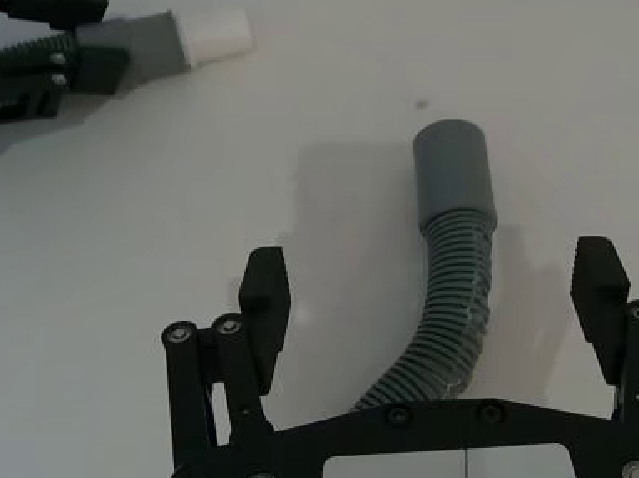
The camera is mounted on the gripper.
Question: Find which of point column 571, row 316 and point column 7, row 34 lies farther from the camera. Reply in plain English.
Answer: Probably point column 7, row 34.

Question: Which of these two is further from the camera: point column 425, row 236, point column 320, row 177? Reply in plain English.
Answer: Point column 320, row 177 is the more distant one.

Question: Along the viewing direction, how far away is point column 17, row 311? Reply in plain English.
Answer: That's 8.7 inches.

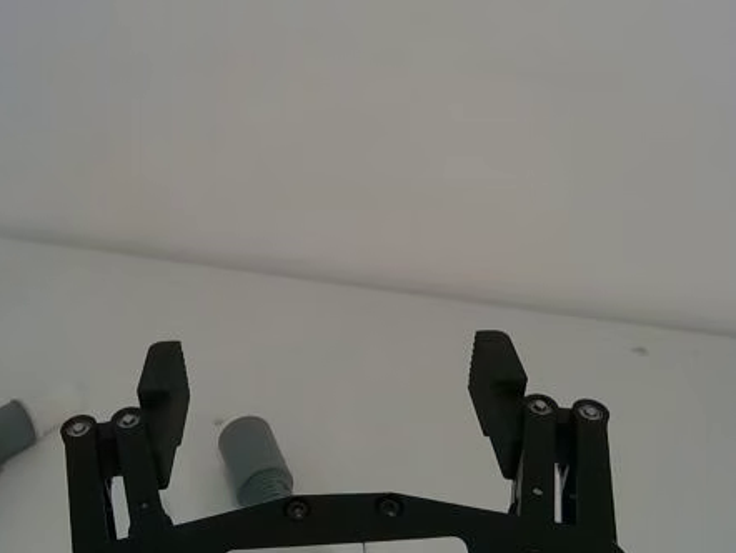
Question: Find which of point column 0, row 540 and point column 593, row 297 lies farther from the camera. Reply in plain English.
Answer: Probably point column 593, row 297.

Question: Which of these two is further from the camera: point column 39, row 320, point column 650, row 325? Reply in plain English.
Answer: Point column 650, row 325 is the more distant one.

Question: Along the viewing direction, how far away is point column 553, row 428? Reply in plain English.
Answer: That's 5.8 inches.

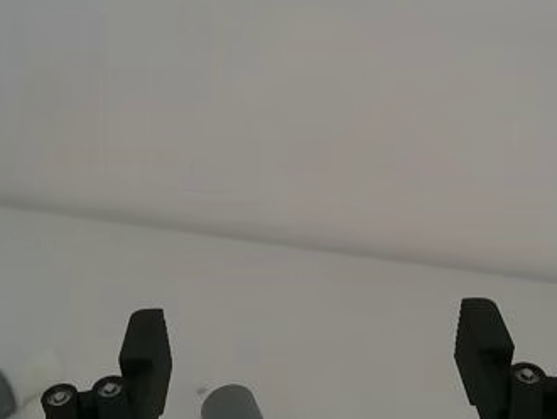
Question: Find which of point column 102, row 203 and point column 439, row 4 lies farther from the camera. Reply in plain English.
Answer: Probably point column 102, row 203.

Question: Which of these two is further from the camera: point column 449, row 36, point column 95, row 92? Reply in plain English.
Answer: Point column 95, row 92 is the more distant one.

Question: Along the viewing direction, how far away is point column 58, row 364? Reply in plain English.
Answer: That's 13.2 inches.

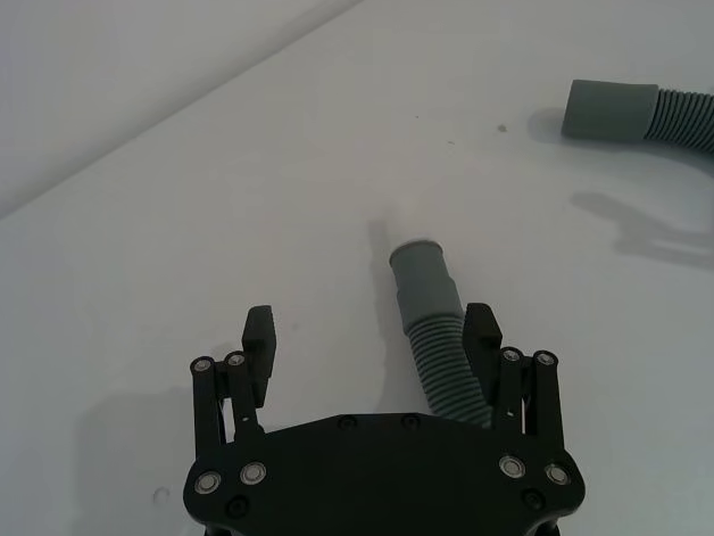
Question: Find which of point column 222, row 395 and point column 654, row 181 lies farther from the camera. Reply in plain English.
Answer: Probably point column 654, row 181.

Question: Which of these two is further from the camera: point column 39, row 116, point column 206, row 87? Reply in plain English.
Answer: Point column 206, row 87 is the more distant one.

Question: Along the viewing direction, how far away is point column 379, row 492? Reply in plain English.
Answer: That's 3.6 inches.

